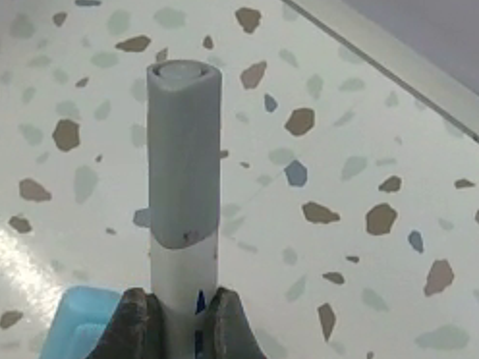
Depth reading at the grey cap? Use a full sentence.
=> The distance between the lens and the grey cap is 13 cm.
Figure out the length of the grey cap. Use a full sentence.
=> In the real world, the longest dimension of the grey cap is about 3 cm.
